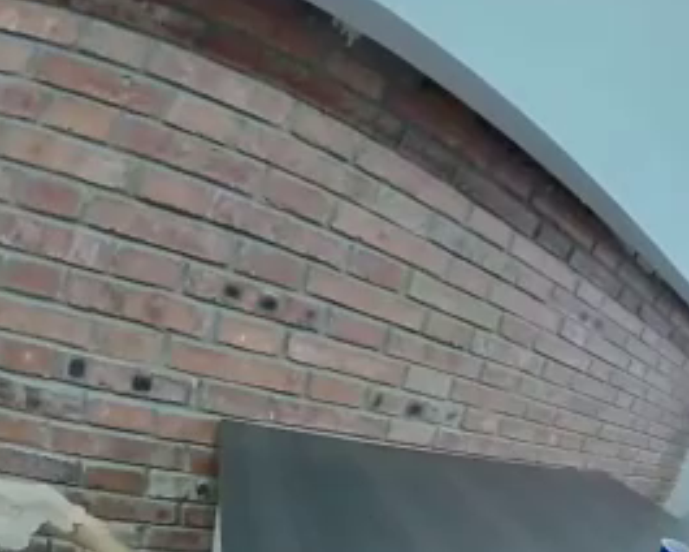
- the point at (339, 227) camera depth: 0.773 m.
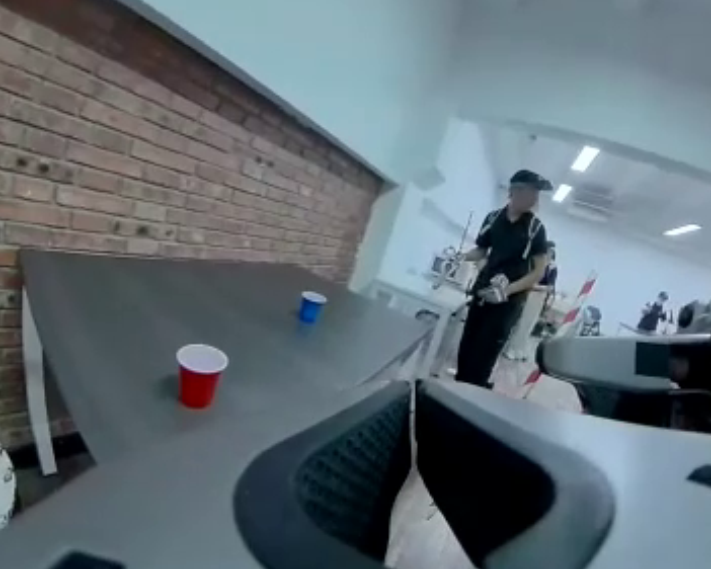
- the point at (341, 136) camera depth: 1.420 m.
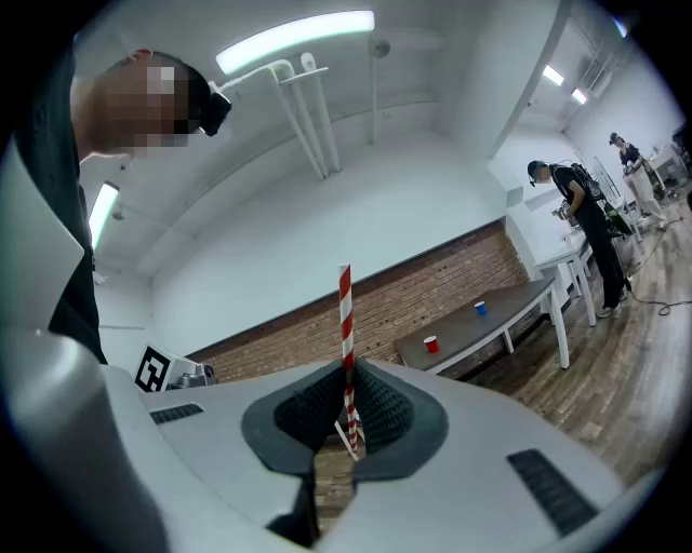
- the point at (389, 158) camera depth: 1.862 m.
